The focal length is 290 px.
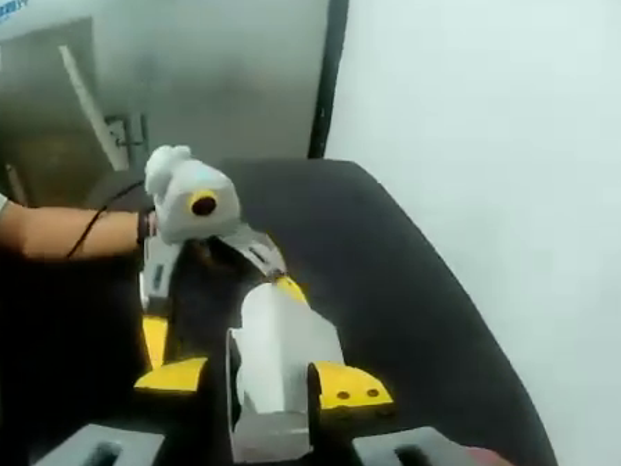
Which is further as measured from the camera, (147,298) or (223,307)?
(223,307)

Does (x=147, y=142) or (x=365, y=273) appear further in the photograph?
(x=147, y=142)

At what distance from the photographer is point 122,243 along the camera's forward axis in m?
0.329

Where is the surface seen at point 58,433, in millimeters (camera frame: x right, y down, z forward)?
(-259, 227, 168)

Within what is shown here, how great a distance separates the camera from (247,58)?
0.767 meters

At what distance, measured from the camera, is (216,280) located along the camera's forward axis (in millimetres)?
405

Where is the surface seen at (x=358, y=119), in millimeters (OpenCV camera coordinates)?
(146, -323, 795)

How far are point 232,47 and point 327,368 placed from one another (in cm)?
90.0

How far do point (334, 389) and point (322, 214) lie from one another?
0.508 meters

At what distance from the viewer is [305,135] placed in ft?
3.346

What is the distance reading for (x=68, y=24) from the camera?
458mm

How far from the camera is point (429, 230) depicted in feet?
1.939

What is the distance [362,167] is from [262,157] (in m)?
0.394

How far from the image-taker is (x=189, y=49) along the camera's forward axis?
0.683 m

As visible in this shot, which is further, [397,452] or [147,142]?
[147,142]

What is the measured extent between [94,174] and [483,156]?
113.0 cm

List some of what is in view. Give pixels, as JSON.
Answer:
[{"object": "glass partition", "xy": [169, 33]}]

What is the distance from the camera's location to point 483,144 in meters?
0.429
